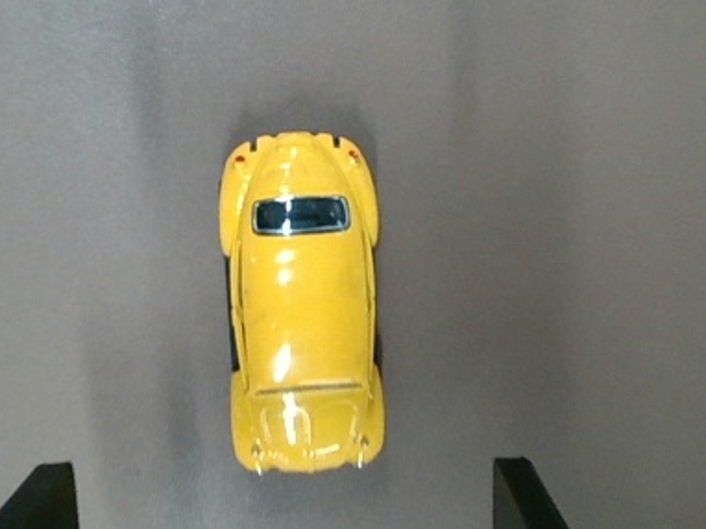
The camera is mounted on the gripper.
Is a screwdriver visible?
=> No.
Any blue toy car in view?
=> No.
